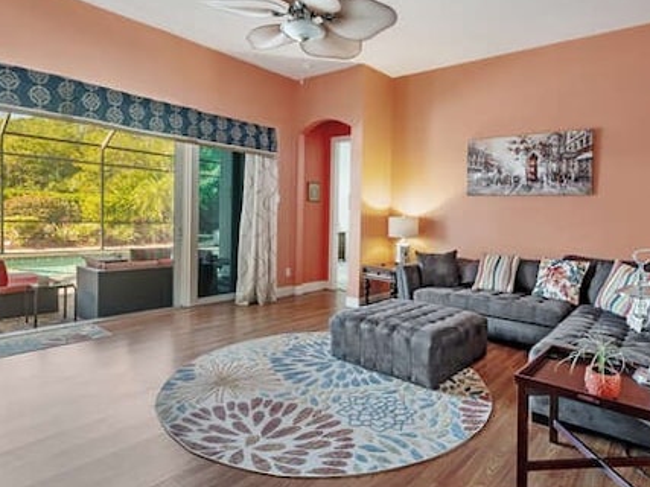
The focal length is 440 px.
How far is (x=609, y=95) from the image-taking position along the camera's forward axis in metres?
4.28

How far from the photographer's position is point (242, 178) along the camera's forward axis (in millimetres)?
6319

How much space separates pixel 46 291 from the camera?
5682 mm

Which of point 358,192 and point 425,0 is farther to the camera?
point 358,192

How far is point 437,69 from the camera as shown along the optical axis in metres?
5.64

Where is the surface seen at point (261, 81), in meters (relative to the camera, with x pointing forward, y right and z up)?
(6.00, -0.86, 2.24)

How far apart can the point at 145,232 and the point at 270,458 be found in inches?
209

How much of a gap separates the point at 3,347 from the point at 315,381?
2.89 m

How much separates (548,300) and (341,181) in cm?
419

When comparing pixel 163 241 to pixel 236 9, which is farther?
pixel 163 241

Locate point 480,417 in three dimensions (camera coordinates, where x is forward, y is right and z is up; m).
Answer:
(2.72, 0.98, -1.08)

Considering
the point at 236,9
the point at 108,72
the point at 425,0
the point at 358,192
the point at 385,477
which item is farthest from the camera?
the point at 358,192

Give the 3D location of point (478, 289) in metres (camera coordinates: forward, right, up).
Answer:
(4.71, 1.71, -0.50)

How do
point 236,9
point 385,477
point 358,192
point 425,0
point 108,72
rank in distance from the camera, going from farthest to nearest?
1. point 358,192
2. point 108,72
3. point 425,0
4. point 236,9
5. point 385,477

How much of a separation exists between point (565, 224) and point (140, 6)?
196 inches

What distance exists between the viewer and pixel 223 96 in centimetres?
559

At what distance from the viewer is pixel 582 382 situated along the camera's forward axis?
195 cm

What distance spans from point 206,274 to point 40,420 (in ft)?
10.9

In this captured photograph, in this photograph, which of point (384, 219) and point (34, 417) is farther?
point (384, 219)

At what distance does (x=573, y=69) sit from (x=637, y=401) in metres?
4.05

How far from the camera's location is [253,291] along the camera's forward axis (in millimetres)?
6057

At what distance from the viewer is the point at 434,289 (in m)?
4.83

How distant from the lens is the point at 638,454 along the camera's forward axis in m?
2.27
